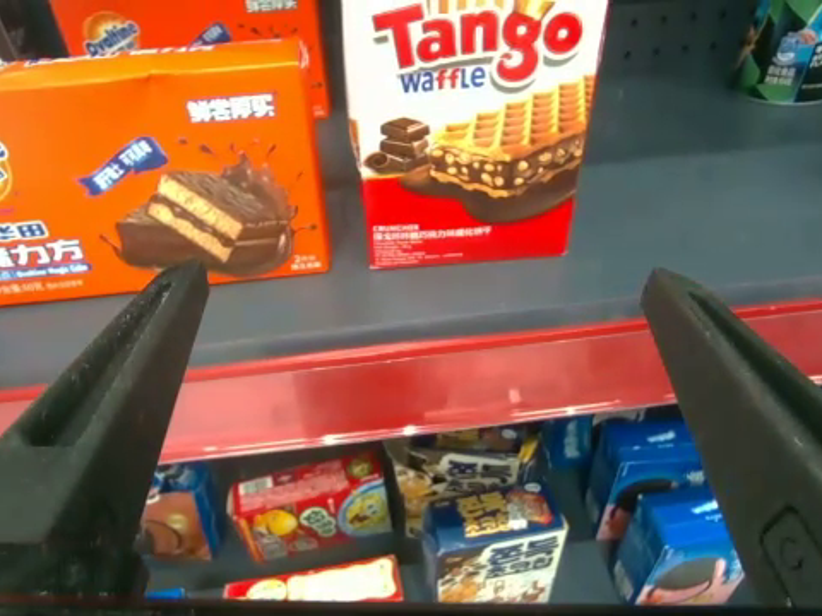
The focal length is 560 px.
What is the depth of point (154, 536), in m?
0.581
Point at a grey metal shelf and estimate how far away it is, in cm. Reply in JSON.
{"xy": [518, 385], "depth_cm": 25.0}
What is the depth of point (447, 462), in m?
0.512
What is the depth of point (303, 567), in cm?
58.3
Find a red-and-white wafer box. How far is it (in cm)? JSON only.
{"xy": [475, 129], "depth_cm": 23.5}
